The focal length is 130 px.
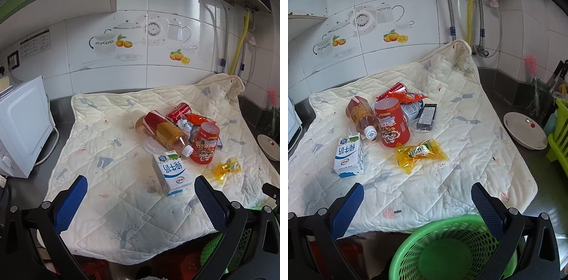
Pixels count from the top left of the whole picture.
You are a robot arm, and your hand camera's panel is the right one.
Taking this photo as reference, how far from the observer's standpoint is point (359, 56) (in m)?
0.420

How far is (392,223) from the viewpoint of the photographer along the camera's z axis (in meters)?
0.205

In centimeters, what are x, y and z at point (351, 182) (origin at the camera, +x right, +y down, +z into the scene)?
(-17.4, 9.7, 25.6)

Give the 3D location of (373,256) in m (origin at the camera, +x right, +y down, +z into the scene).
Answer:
(-0.371, 0.848, 0.617)

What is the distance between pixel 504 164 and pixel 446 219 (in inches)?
7.24

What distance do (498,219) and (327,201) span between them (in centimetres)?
32.5

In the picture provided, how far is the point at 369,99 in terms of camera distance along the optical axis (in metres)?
0.508

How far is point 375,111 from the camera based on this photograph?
0.264 m

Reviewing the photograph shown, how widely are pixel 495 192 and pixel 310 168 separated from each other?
497mm

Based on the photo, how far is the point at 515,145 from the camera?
1.114 ft

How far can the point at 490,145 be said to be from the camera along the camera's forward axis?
12.87 inches

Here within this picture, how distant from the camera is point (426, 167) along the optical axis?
11.25 inches

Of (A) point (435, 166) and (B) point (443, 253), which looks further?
(B) point (443, 253)

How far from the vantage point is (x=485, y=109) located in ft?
1.355

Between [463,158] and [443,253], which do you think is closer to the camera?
[463,158]

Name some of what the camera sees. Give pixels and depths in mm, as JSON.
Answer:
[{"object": "white milk carton", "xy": [350, 156], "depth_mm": 255}, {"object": "quilted cream cloth", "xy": [459, 150], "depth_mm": 317}, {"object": "green basket", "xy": [451, 247], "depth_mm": 341}, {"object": "red snack tub", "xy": [392, 121], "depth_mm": 275}, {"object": "yellow wrapper", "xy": [419, 154], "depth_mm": 252}, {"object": "white plate", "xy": [524, 130], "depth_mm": 382}]

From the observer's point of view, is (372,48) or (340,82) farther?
(340,82)

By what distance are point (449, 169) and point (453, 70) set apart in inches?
14.59
